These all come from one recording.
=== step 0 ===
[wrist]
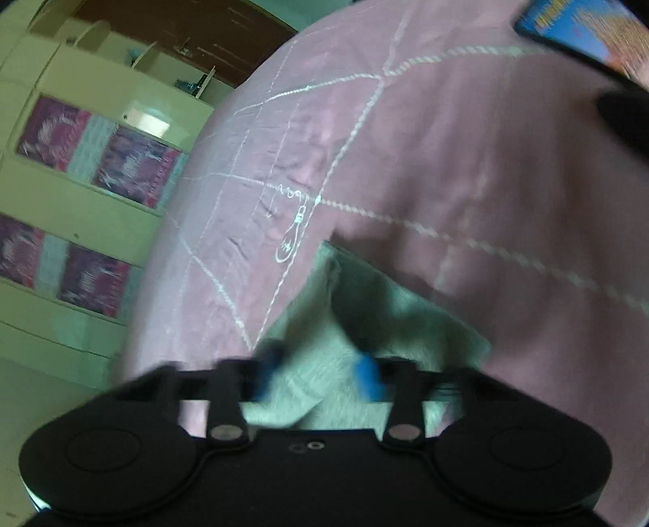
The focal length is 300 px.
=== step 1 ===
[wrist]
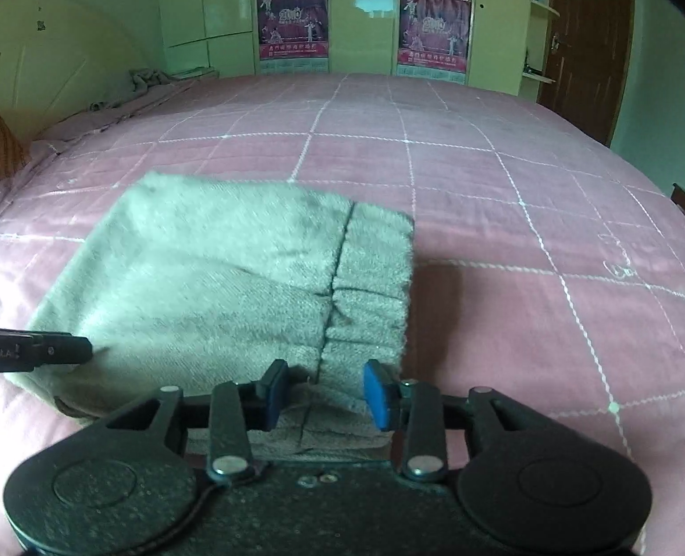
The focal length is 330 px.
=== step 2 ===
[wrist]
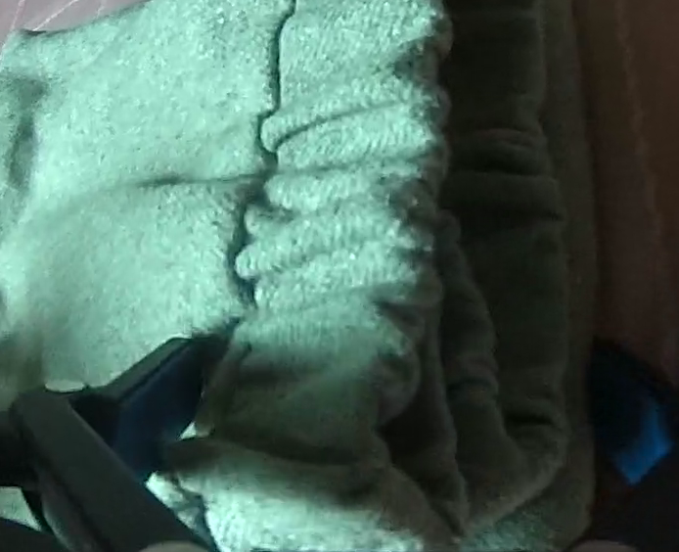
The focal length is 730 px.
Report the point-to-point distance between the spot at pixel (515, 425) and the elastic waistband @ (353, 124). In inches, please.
2.4
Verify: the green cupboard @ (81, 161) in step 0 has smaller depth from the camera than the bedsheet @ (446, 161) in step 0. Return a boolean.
False
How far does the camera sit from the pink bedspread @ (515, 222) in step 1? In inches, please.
14.0
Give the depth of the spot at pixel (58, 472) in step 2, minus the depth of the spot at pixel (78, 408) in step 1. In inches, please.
-2.2
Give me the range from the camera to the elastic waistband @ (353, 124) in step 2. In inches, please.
5.1
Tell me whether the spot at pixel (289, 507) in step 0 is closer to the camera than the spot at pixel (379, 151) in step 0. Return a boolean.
True
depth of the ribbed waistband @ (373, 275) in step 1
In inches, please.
8.0
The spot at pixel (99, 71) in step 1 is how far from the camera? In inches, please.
39.2
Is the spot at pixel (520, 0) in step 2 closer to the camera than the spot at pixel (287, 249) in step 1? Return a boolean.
True
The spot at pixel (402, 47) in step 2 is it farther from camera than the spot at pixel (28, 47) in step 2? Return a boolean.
False
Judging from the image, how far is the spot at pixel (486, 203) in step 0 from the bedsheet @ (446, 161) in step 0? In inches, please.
1.6
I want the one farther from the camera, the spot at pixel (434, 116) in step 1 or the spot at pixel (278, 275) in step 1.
spot at pixel (434, 116) in step 1
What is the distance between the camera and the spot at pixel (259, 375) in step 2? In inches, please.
4.8
